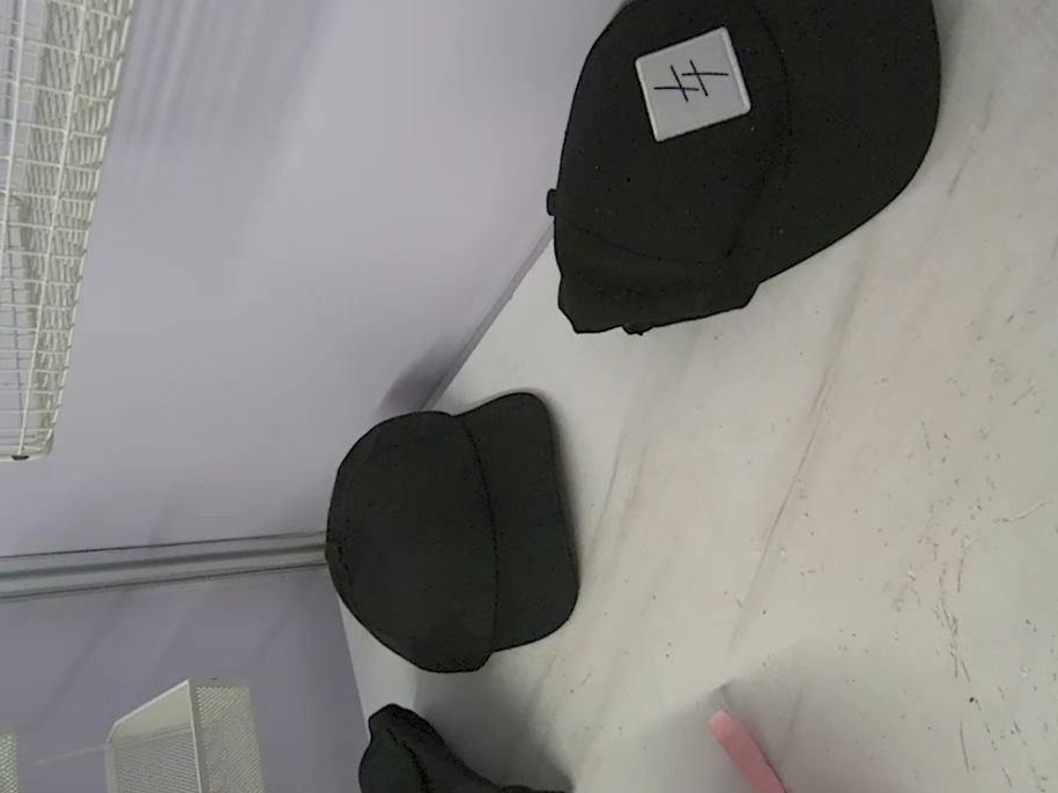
Q1. With a single light equally far from each, which of the white tag at pixel (690, 75) or the black cap at pixel (737, 148) would shade a tinier patch of the surface behind it?
A1. The white tag

Q2. If someone wrote a minus sign in front of their answer for the length of the white tag at pixel (690, 75) minus the length of the black cap at pixel (737, 148), did they err?
A2. No

